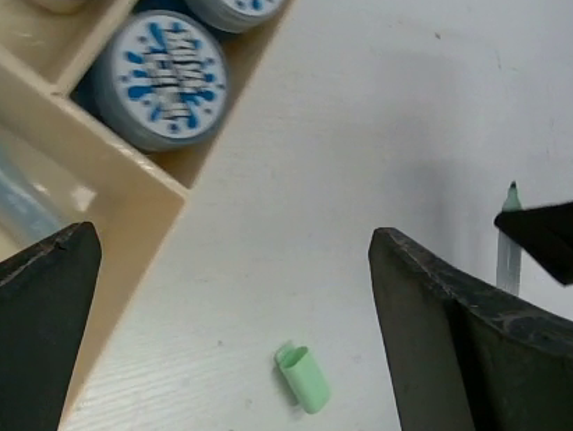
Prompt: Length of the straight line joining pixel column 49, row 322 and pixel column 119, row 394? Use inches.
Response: roughly 8.0 in

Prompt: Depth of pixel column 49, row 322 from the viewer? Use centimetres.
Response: The camera is 11.7 cm from pixel column 49, row 322.

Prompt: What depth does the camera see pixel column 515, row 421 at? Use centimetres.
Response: It's about 7.1 cm away.

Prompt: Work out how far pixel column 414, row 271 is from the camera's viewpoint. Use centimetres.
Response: The camera is 11.2 cm from pixel column 414, row 271.

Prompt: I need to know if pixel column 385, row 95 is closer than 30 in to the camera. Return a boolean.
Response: true

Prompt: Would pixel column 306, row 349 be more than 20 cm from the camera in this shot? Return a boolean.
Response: true

